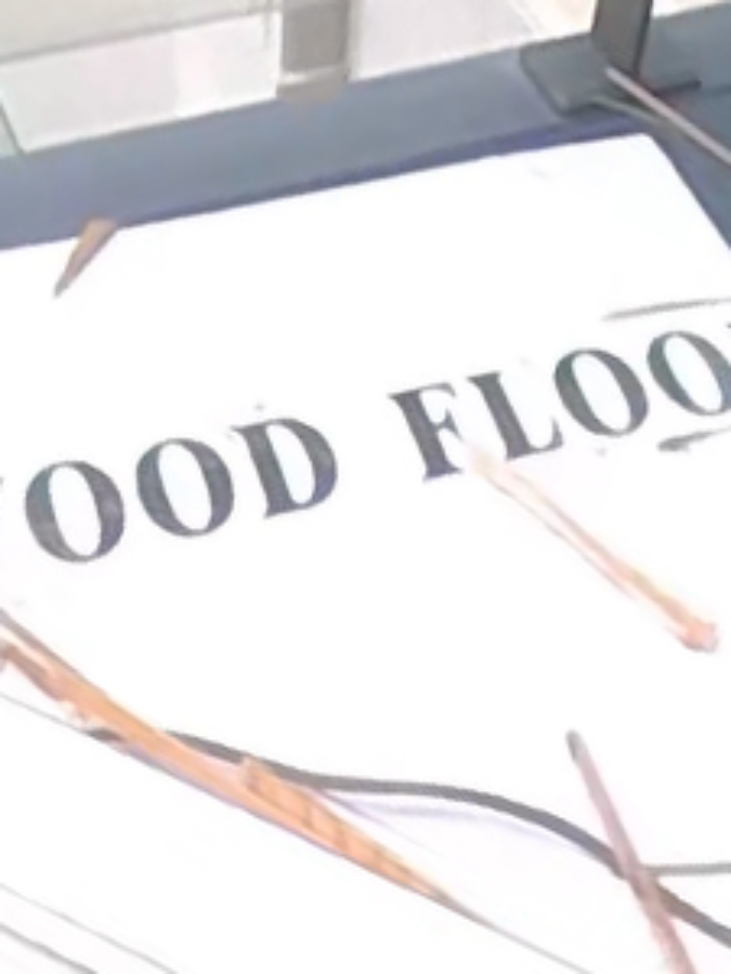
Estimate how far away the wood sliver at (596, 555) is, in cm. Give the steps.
Opposite edges: (462, 448), (717, 649)
Physical span: about 17.5 cm
Span in the image = sqrt((717 - 462)^2 + (649 - 448)^2) = 325 px
Focal length: about 1820 px
Depth = focal length * physical span / span in the image = 1820 * 17.5 / 325 = 98.0 cm
